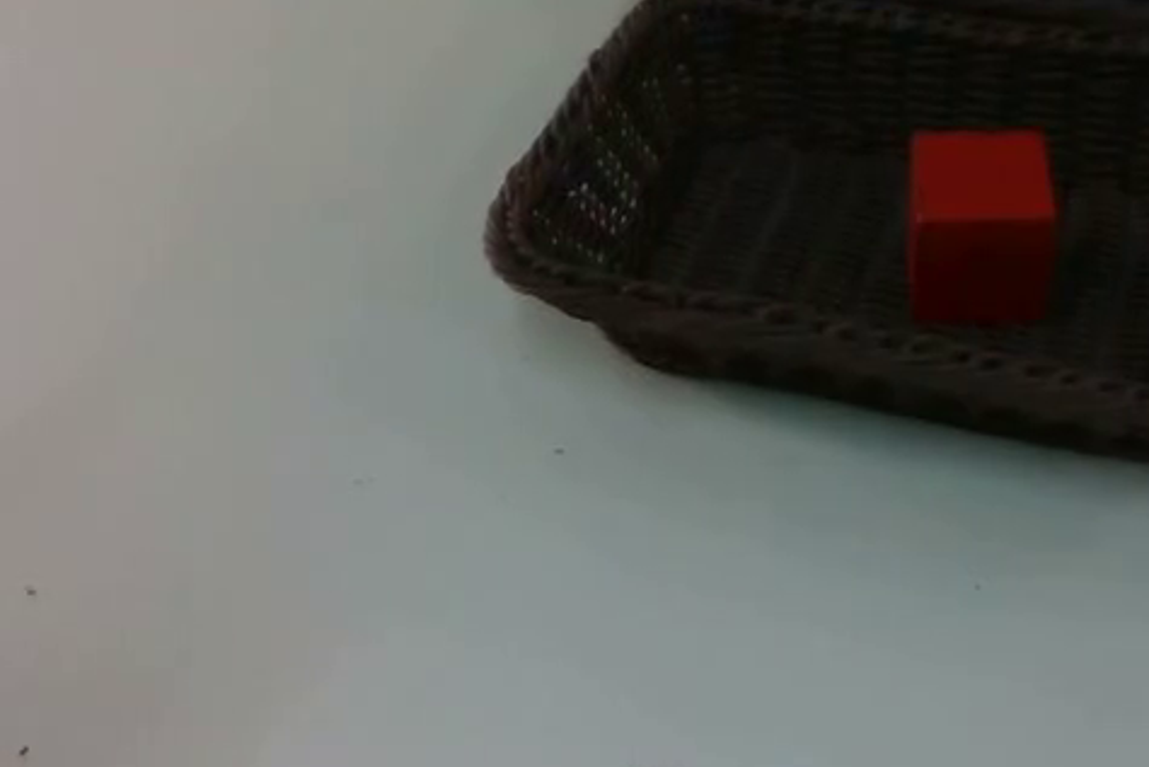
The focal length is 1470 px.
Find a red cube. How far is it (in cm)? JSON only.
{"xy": [980, 187], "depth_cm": 51.5}
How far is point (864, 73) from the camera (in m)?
0.597
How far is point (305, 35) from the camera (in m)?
0.723
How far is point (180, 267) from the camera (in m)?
0.610
